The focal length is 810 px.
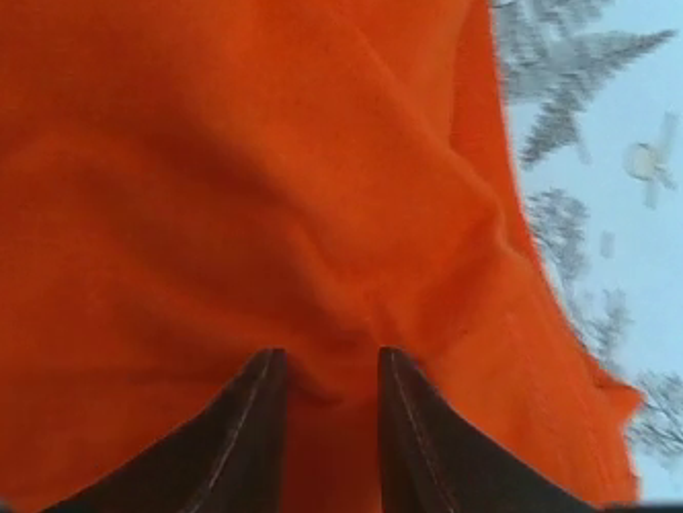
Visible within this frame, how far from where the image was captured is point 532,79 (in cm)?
17.8

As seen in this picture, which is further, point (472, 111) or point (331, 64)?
point (472, 111)

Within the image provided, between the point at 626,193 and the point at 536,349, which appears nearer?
the point at 536,349

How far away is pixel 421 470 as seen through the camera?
0.088m

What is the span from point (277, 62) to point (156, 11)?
0.022 m

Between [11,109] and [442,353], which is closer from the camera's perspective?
[11,109]

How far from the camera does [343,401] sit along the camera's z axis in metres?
0.152

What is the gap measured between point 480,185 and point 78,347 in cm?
8.1

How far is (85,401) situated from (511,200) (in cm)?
9.4

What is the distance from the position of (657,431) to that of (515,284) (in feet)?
0.245

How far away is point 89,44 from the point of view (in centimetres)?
13.2

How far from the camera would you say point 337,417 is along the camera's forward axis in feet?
0.498

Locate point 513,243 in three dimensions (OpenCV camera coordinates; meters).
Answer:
(0.037, -0.003, 0.173)

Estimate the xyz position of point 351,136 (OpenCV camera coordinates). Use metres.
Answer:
(0.002, -0.022, 0.146)

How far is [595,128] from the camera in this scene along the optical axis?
0.612 feet

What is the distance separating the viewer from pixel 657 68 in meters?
0.190

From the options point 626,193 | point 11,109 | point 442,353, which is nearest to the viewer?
point 11,109

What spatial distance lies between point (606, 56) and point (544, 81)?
0.057ft

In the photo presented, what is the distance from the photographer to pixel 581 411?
181mm

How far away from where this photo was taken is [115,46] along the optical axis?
13.2 centimetres

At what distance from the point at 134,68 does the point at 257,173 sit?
0.087 feet

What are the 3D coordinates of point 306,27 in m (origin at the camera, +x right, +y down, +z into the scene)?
(-0.006, -0.040, 0.143)

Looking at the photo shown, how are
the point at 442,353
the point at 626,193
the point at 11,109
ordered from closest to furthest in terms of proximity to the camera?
the point at 11,109 < the point at 442,353 < the point at 626,193
